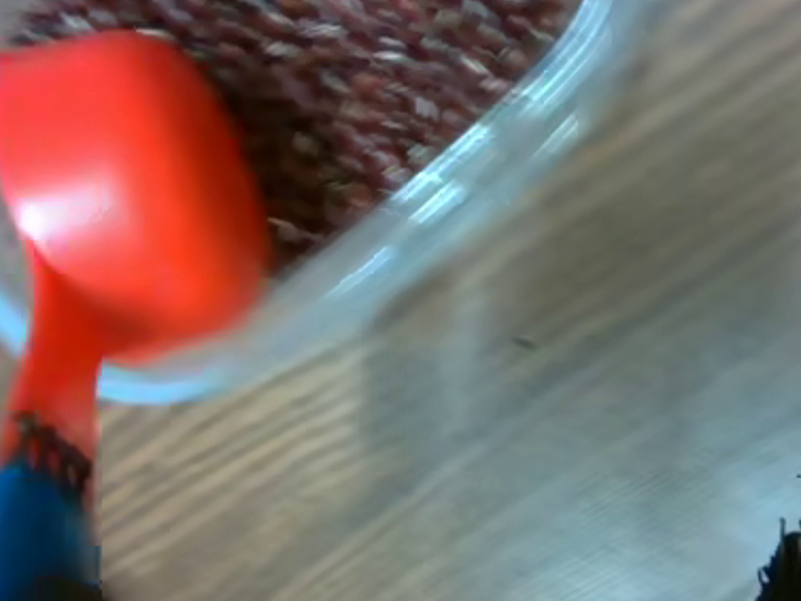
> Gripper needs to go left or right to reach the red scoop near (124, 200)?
left
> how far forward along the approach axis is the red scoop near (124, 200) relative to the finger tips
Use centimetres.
5.9
